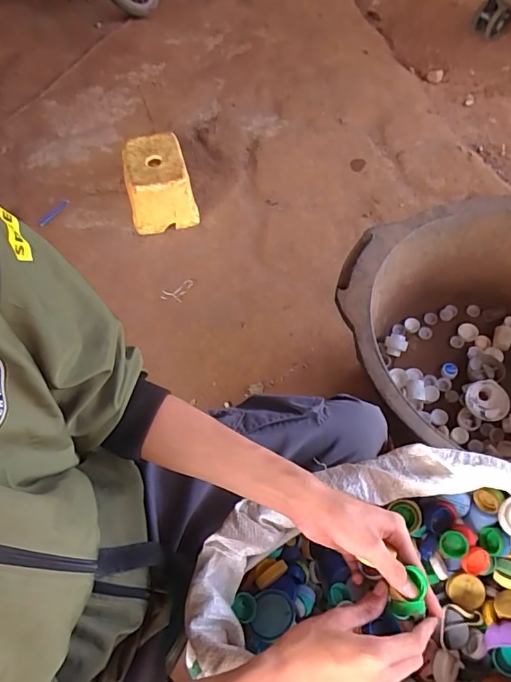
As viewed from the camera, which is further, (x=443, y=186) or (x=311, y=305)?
(x=443, y=186)

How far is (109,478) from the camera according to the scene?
0.473 meters

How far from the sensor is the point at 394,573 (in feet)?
1.315

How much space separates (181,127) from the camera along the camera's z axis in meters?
1.833

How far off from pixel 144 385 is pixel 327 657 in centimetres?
29.9

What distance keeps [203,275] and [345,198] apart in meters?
0.567

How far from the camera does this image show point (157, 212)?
4.834 feet

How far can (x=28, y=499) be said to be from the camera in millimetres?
283

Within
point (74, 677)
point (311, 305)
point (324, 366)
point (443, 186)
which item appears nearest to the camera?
point (74, 677)

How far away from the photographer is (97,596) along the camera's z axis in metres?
0.427

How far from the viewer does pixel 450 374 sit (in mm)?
907

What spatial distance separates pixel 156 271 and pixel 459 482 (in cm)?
115.7

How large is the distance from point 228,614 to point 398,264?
26.02 inches

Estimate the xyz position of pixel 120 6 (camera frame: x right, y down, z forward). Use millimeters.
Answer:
(-633, -1560, 2288)

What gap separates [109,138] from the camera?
5.885 ft

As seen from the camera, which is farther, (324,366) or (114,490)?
(324,366)

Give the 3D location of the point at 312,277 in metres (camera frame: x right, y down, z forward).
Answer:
(0.171, -0.188, 1.400)

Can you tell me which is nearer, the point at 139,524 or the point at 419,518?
the point at 139,524

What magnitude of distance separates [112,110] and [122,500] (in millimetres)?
1864

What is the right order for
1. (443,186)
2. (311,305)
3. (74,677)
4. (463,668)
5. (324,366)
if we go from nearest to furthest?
(74,677) → (463,668) → (324,366) → (311,305) → (443,186)

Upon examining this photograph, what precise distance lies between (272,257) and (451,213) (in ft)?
2.240

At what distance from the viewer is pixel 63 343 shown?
1.192 ft

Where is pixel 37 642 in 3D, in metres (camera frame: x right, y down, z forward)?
(-0.141, 0.194, 0.287)
